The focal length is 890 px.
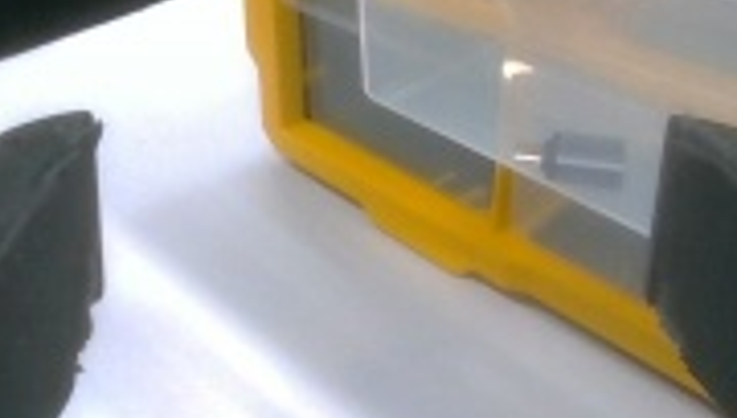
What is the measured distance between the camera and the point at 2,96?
50.0cm

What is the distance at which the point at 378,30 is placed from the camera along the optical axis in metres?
0.245

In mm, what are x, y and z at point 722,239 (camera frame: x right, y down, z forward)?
(34, 3, 91)

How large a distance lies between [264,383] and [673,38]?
0.662 ft

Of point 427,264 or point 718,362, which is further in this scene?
point 427,264

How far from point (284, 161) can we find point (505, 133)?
23.0cm

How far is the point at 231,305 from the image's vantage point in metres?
0.363

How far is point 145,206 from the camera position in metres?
0.415

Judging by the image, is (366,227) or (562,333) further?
(366,227)

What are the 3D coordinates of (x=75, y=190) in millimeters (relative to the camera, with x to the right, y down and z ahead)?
(-28, -2, 84)

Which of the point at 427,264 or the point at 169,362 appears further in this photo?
the point at 427,264

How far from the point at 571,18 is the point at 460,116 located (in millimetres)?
46

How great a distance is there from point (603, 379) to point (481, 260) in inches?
2.49

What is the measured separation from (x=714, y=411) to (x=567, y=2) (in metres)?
0.183

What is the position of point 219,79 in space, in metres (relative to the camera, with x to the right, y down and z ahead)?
(-0.088, -0.076, 0.513)

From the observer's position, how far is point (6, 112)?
48.6cm

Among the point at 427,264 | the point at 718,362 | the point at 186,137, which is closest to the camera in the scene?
the point at 718,362

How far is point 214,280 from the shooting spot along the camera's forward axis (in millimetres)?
375

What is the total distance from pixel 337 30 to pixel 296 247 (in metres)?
0.098

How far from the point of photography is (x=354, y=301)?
1.200 ft

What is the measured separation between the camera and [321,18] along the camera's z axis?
1.222 feet

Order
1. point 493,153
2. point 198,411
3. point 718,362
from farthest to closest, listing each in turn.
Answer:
point 198,411 → point 493,153 → point 718,362

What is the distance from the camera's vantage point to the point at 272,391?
32.8 cm
